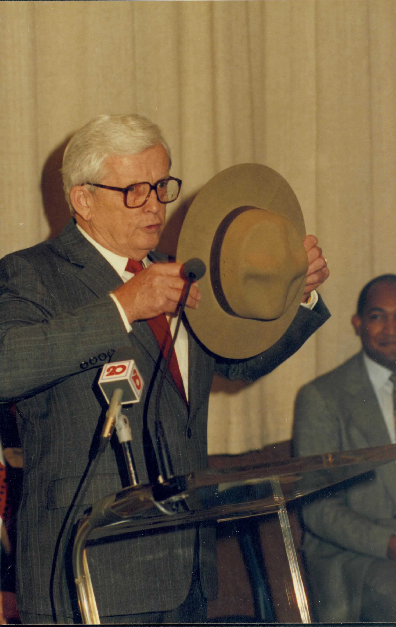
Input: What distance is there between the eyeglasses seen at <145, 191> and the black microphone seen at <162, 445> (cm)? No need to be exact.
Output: Close to 49 centimetres.
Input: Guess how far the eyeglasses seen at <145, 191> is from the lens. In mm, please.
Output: 1672 millimetres from the camera.
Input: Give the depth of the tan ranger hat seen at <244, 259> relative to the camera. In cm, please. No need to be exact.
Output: Looks like 160 centimetres.
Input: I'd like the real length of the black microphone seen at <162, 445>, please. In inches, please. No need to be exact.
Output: Looks like 16 inches.
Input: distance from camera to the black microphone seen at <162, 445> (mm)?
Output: It's about 1596 millimetres away.
